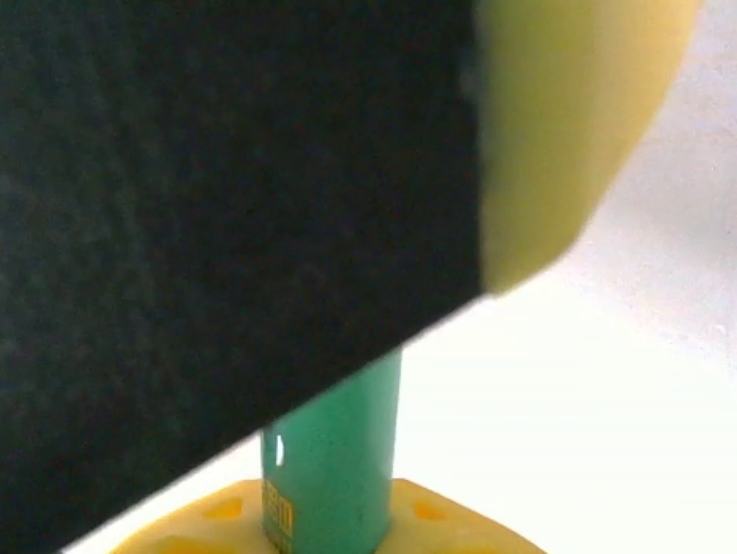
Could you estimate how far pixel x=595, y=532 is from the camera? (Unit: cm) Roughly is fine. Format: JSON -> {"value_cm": 17}
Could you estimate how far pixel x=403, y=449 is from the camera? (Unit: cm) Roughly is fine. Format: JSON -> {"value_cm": 20}
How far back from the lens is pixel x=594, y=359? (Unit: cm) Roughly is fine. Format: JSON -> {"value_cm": 17}
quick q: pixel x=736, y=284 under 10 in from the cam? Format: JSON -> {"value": true}
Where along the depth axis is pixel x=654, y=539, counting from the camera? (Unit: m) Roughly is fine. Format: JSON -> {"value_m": 0.17}
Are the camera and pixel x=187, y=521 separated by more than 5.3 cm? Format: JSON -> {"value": true}
